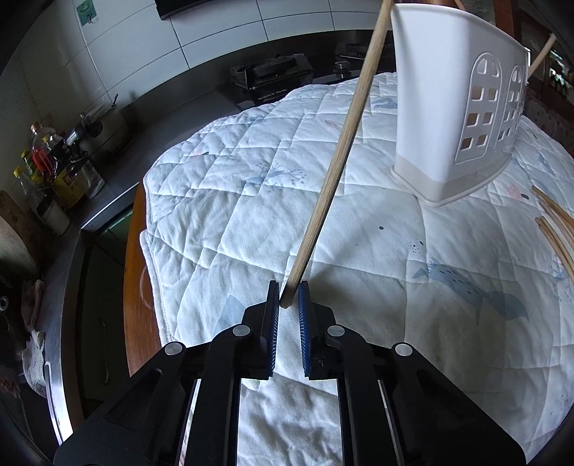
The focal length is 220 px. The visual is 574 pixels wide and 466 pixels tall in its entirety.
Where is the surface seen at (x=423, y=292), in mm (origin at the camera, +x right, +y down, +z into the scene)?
(81, 37, 113)

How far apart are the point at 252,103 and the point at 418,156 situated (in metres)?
0.41

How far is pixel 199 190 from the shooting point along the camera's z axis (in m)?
0.22

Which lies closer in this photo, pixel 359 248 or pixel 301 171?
pixel 359 248

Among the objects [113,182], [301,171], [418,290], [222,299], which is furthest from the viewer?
[113,182]

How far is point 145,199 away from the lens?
0.857 ft

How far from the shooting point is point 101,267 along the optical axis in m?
0.35

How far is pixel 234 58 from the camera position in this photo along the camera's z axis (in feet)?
2.08

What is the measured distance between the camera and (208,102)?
0.55 m

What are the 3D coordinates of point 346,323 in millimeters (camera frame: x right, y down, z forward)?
(32, 52, 116)

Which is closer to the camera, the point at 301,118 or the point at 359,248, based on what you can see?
the point at 359,248

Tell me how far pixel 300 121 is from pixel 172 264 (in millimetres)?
234

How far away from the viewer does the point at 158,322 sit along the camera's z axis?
142mm

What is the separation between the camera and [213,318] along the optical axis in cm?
13.5

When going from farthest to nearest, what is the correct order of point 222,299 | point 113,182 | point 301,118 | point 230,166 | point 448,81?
point 113,182
point 301,118
point 230,166
point 222,299
point 448,81

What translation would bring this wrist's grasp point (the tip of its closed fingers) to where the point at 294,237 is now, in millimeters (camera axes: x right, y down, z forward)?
(4, -31, 30)

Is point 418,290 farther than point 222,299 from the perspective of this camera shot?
No

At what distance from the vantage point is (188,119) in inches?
19.26

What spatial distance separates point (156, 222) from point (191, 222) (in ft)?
0.15

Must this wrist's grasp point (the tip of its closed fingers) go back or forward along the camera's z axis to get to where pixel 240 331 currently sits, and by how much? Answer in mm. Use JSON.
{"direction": "back", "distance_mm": 53}

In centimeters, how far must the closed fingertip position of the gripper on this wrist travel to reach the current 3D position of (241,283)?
3.6

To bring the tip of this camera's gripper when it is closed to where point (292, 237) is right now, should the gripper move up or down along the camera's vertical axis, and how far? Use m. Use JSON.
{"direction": "up", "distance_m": 0.030}

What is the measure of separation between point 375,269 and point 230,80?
2.870ft

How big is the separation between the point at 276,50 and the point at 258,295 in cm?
93.4

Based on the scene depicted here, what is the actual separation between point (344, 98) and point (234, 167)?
0.697 ft

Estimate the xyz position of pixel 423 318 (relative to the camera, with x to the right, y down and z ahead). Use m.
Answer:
(0.077, 0.050, 0.104)

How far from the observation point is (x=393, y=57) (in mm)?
563
